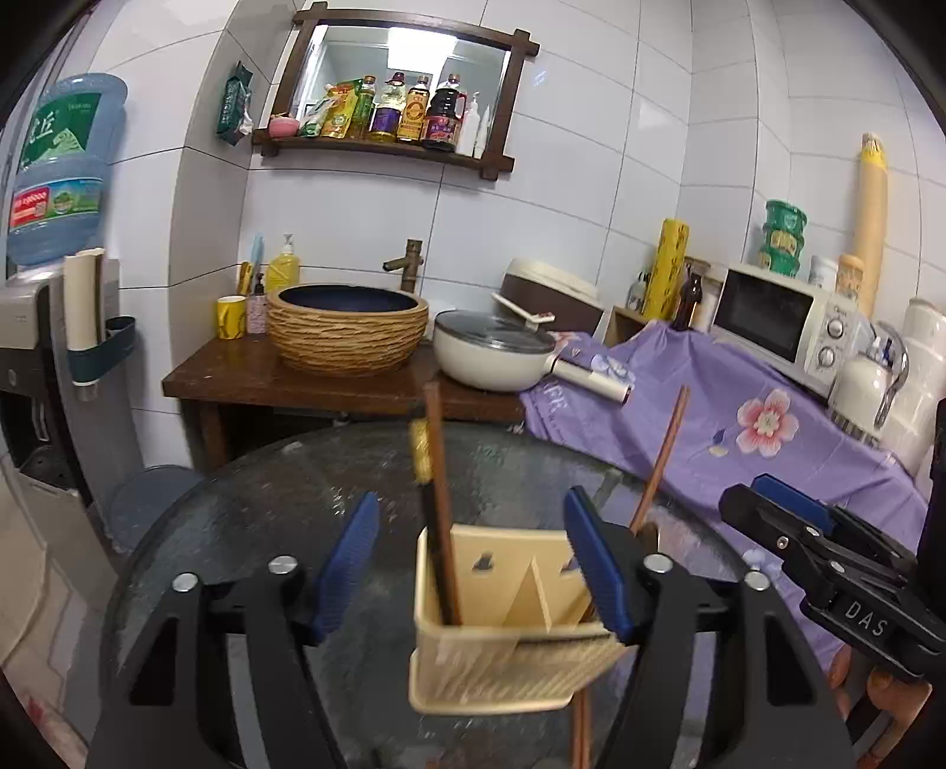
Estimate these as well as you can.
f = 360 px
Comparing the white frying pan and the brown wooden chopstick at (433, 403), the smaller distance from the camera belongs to the brown wooden chopstick.
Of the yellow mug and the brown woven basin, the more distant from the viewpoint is the yellow mug.
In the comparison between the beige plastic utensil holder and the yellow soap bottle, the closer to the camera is the beige plastic utensil holder.
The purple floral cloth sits 0.674 m from the camera.
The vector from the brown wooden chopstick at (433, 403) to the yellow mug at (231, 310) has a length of 0.882 m.
